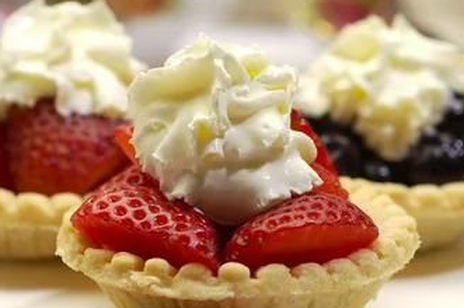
### Wider than 8 centimeters? I mean the whipped cream swirl at [222, 130]. Yes or no?
no

### What's the camera depth reading for the fruit tart at [232, 212]?
37.0 centimeters

